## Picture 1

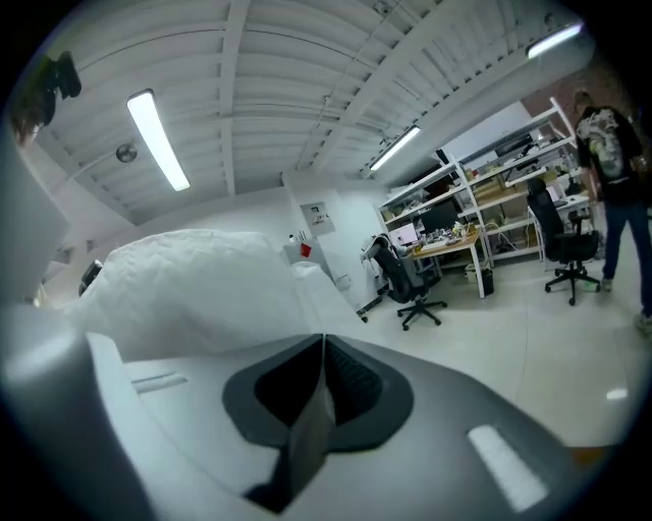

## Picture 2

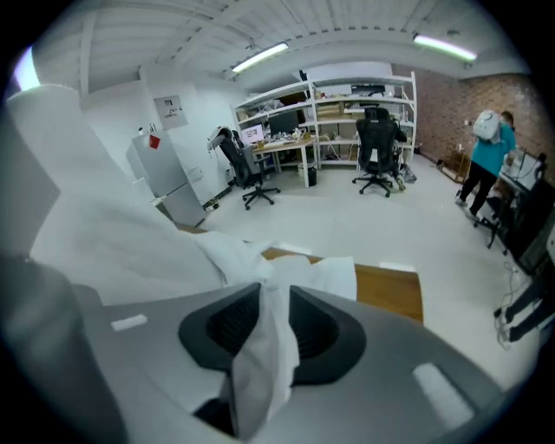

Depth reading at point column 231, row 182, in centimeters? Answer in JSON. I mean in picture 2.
{"value_cm": 256}
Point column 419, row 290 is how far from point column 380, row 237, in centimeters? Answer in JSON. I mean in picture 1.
{"value_cm": 71}
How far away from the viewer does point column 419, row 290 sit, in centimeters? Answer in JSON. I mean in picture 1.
{"value_cm": 148}
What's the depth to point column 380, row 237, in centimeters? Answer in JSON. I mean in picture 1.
{"value_cm": 157}
